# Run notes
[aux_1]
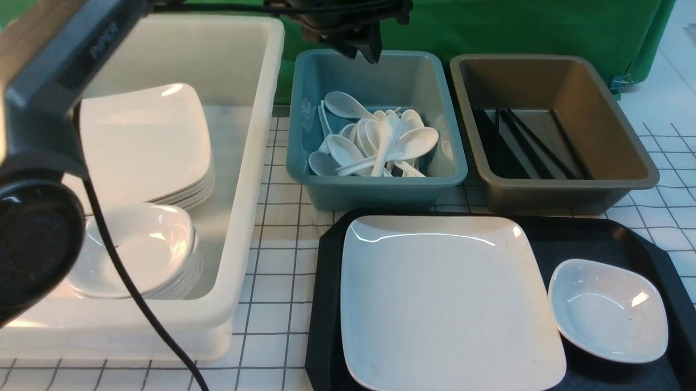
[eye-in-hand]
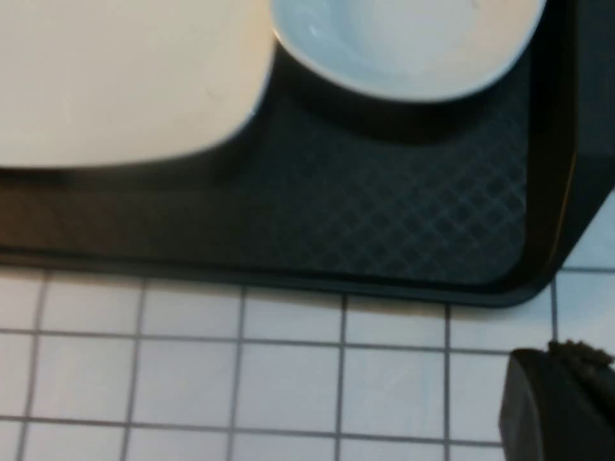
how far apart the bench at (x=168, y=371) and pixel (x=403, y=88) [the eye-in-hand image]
About 17.7 centimeters apart.
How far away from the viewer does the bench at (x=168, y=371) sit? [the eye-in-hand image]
Estimated at 28.1 centimeters.
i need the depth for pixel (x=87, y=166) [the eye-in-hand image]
29.5 centimeters, roughly.
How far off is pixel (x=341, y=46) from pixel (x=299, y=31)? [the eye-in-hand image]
It comes to 2.7 centimeters.
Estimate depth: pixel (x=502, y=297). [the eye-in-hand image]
26.8 centimeters from the camera.
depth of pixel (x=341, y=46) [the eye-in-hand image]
Estimated at 30.7 centimeters.
